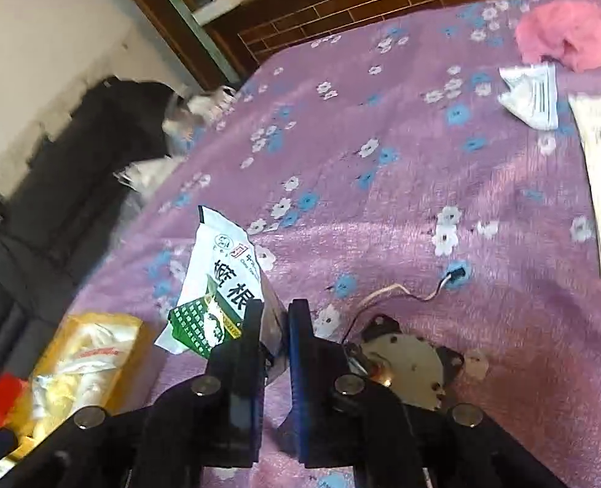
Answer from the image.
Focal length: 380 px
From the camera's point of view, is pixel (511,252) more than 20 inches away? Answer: no
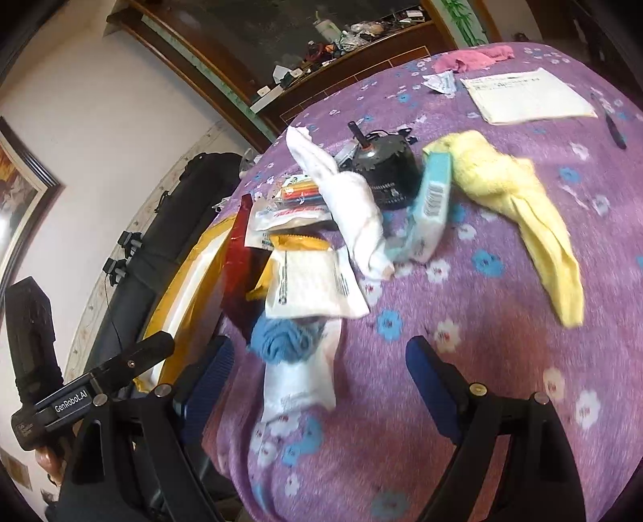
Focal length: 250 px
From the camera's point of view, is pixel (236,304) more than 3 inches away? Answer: yes
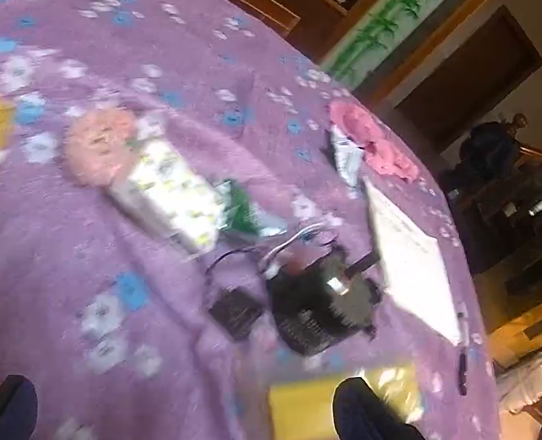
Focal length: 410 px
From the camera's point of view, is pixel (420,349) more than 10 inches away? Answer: yes
